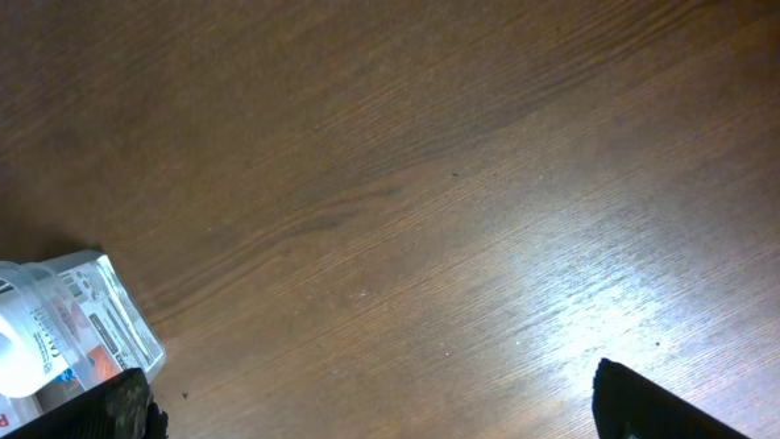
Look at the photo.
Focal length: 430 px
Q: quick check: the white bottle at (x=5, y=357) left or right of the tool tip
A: left
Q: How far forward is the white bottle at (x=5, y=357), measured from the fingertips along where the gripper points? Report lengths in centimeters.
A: 12.0 centimeters
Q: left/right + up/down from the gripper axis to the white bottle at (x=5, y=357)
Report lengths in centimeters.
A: 20.2 centimeters left, 9.4 centimeters down
